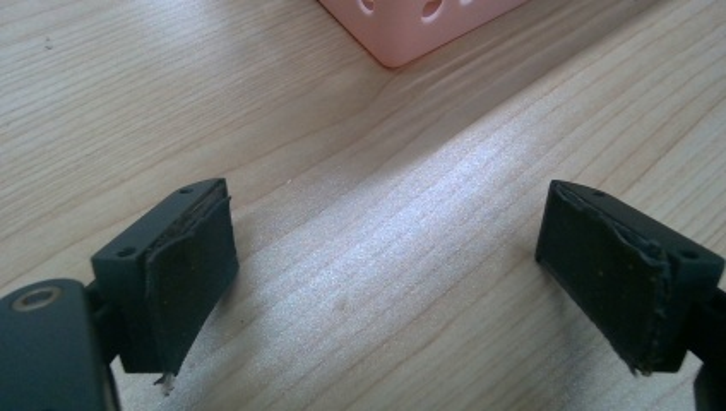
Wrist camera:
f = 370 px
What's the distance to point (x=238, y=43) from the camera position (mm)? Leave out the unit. 136
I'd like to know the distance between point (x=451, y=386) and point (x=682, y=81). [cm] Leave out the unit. 13.3
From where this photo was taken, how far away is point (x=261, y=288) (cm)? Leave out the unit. 9.8
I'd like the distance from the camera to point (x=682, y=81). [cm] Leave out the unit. 13.0
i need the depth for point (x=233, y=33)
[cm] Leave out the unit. 13.8
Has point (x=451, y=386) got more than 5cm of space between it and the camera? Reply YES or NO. YES
